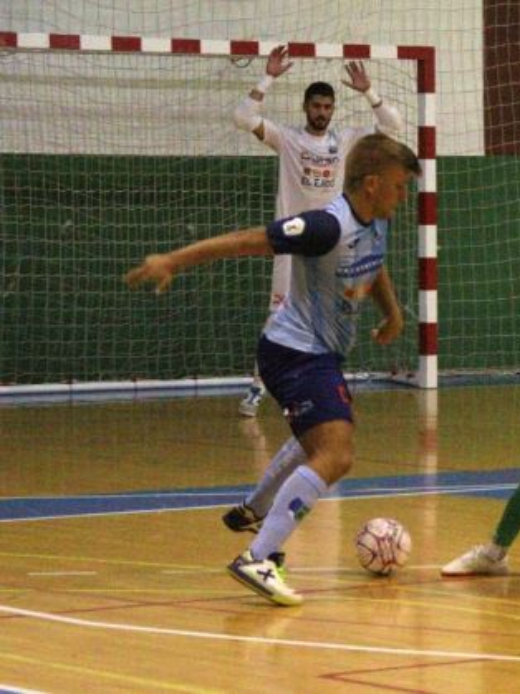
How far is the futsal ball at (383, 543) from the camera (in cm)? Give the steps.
Endpoints: (383, 517), (383, 576)
True size ≈ 24.7 cm
Size in the image = 576 - 517 = 59 px
Focal length ≈ 3490 px
Depth = focal length × true size / size in the image = 3490 × 24.7 / 59 = 1461.1 cm
